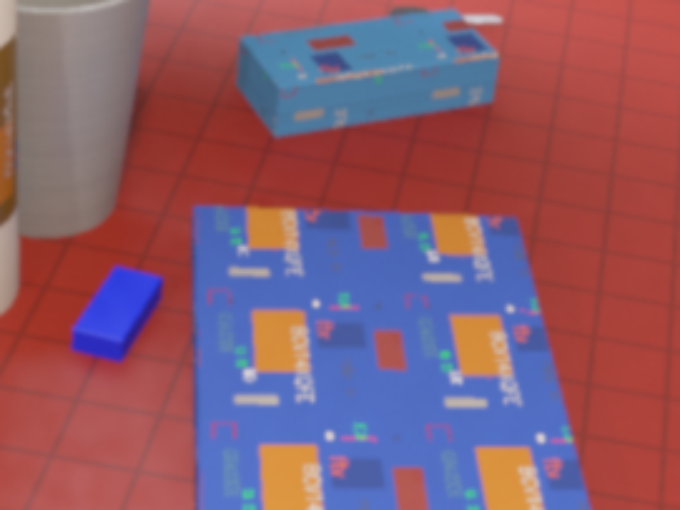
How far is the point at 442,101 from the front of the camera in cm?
87.2

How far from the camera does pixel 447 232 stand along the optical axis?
2.498 ft

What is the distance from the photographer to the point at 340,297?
0.720 metres

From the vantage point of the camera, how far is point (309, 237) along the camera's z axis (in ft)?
2.460

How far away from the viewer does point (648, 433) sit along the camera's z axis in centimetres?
70.3

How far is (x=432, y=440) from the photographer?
0.658m

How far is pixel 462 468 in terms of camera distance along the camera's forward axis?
64.8 cm

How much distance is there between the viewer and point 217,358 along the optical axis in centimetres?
68.5

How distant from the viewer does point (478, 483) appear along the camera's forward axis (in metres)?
0.642
